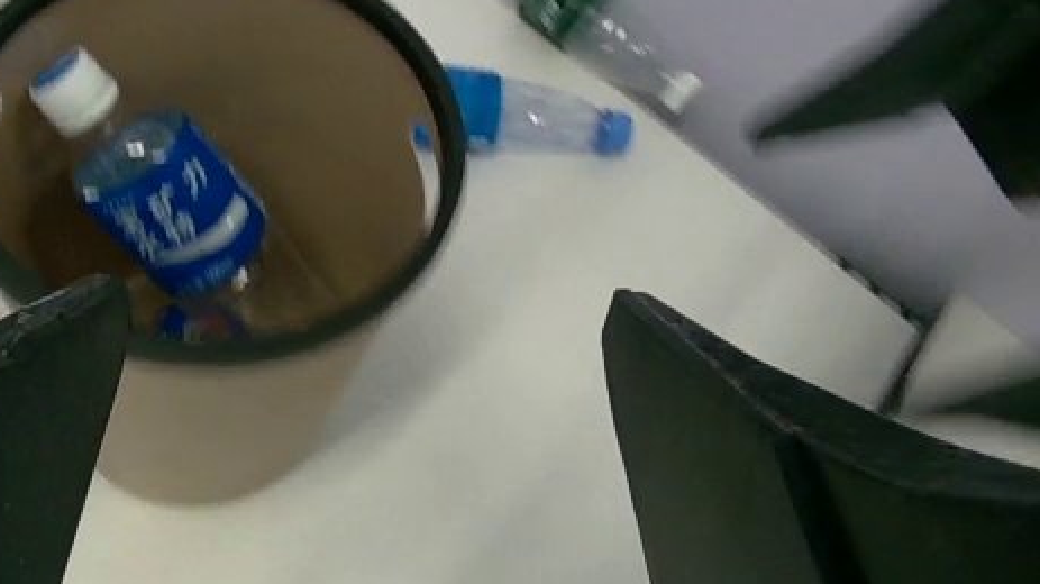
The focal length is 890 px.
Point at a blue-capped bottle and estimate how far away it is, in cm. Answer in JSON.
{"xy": [528, 115], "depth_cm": 67.8}
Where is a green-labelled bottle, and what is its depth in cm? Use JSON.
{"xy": [585, 12], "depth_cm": 72.2}
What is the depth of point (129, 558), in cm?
46.4
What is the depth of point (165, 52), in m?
0.406
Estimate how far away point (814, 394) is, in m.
0.097
